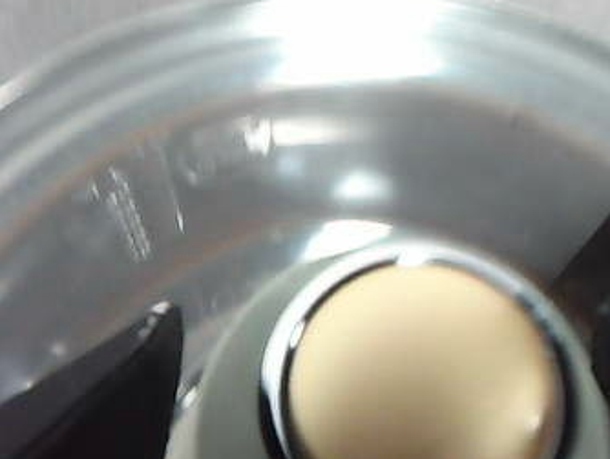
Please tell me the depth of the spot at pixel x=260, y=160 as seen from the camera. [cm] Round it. 23 centimetres
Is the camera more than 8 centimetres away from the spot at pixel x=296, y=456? yes
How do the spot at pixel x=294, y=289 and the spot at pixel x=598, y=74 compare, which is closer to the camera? the spot at pixel x=294, y=289
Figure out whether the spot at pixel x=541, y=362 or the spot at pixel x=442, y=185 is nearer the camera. the spot at pixel x=541, y=362
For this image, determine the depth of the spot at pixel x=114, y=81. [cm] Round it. 21 centimetres
